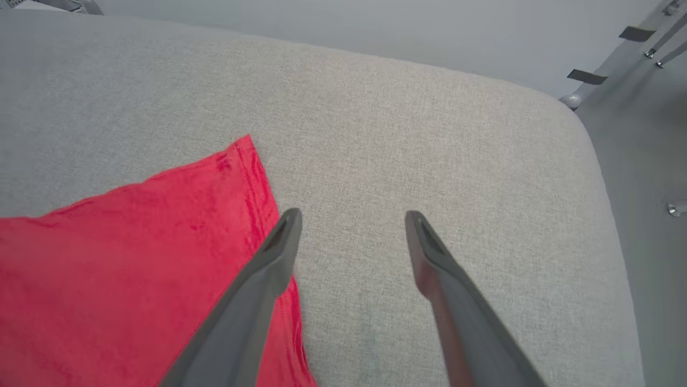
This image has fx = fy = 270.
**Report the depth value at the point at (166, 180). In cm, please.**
25.0 centimetres

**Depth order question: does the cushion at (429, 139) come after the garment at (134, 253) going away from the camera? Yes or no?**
Yes

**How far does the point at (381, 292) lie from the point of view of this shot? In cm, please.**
22.2 centimetres

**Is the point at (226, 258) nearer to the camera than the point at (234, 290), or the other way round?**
The point at (234, 290)

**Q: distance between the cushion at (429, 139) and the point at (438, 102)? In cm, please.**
6.6 centimetres

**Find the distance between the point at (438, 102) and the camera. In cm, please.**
32.9 centimetres

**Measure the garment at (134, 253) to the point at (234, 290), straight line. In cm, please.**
21.5 centimetres

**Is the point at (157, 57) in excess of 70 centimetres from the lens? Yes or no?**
No

